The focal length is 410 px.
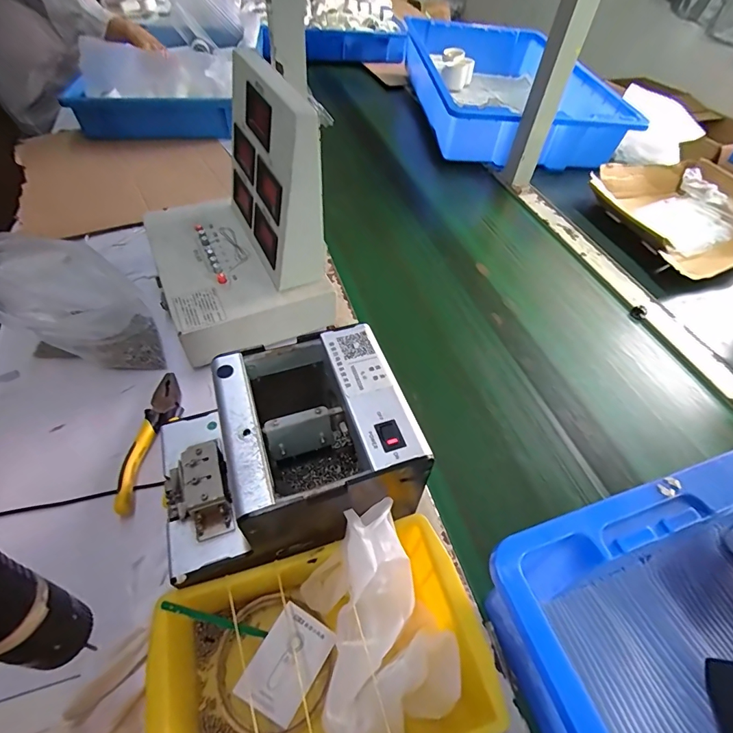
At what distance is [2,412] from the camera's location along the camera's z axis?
1.392 feet

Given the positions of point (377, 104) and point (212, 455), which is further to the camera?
point (377, 104)

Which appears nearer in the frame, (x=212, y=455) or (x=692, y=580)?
(x=212, y=455)

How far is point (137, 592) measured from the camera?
0.318m

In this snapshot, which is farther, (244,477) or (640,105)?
(640,105)

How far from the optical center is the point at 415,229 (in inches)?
28.22

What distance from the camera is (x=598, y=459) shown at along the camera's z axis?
0.440m

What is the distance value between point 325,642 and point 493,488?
0.705 ft

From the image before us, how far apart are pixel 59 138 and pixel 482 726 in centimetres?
108.6

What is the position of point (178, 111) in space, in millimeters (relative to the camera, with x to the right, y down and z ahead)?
(-366, -497, 799)

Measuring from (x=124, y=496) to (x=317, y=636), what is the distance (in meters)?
0.204

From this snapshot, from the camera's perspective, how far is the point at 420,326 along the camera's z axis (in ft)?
1.844

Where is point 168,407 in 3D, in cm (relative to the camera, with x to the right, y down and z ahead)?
(-20.3, 4.2, 42.0)

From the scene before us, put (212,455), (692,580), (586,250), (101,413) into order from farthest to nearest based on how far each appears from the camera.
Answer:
(586,250)
(101,413)
(692,580)
(212,455)

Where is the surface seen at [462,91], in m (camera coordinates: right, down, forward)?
(0.260, -0.750, 1.119)

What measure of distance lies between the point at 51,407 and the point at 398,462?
0.395 m

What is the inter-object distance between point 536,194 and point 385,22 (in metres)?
0.982

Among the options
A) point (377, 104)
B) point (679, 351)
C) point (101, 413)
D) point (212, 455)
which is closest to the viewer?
point (212, 455)

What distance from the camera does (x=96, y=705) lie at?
0.917 feet

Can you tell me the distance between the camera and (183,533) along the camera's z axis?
28.5 cm

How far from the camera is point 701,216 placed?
0.744 meters

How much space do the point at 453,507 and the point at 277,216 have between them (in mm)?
344

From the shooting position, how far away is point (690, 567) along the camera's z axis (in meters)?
0.365
